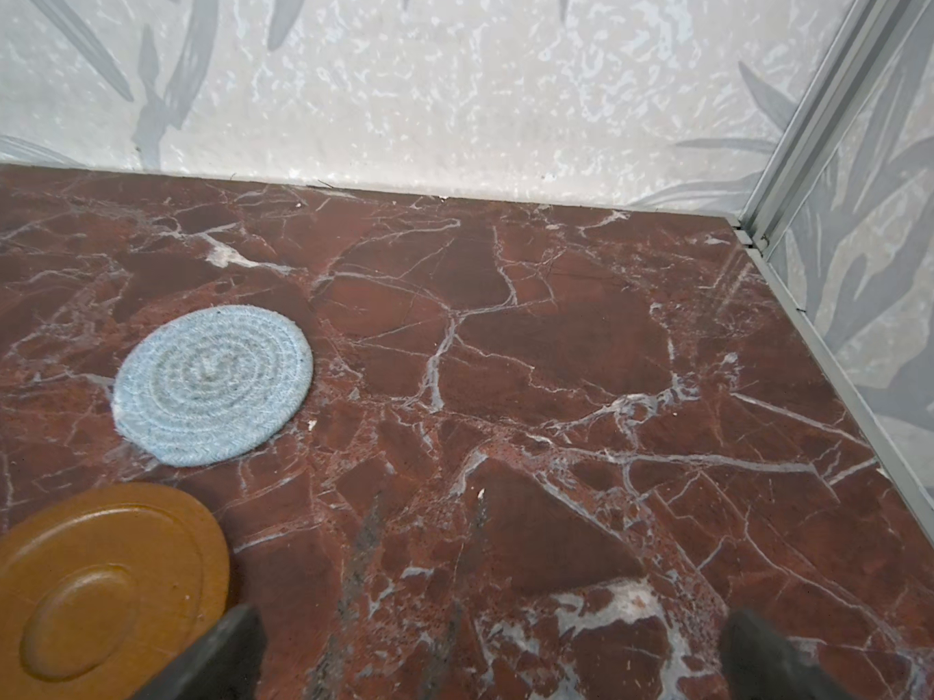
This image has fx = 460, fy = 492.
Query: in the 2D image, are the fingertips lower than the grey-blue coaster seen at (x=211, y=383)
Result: Yes.
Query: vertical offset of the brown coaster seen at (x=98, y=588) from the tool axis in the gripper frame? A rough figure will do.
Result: The gripper's vertical error to the brown coaster seen at (x=98, y=588), expressed in its own frame, is 3 inches down.
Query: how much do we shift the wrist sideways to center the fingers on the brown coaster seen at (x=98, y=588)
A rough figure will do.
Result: The off-center distance of the brown coaster seen at (x=98, y=588) from the gripper centerline is 6 inches left.
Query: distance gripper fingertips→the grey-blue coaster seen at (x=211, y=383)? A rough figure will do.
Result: The distance separating the grey-blue coaster seen at (x=211, y=383) from the fingertips is 9 inches.
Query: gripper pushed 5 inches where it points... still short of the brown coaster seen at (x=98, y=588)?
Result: no
